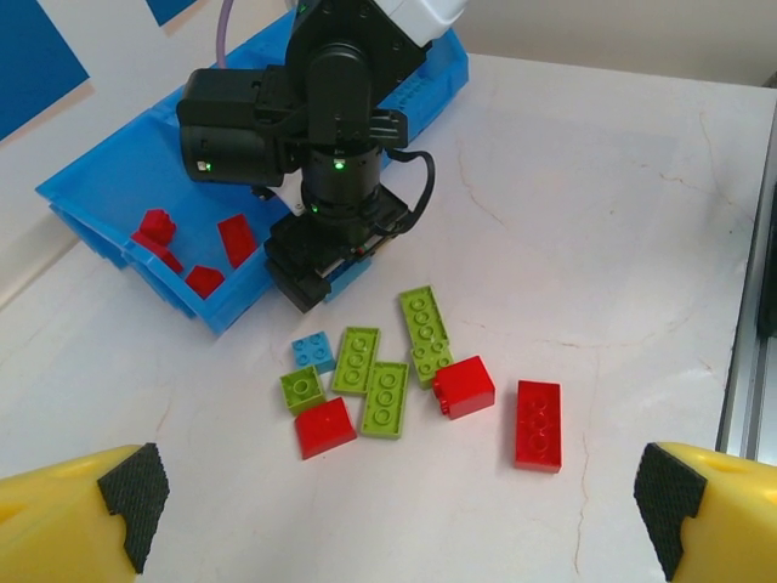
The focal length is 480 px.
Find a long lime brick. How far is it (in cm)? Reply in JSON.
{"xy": [359, 340], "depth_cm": 43.7}
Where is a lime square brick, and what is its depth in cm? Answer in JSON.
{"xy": [304, 391], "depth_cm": 41.2}
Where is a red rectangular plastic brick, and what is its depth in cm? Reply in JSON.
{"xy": [538, 422], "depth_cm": 35.8}
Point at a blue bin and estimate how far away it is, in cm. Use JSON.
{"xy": [134, 173], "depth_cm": 54.1}
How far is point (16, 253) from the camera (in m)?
0.569
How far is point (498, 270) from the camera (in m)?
0.469
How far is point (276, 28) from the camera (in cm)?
61.9
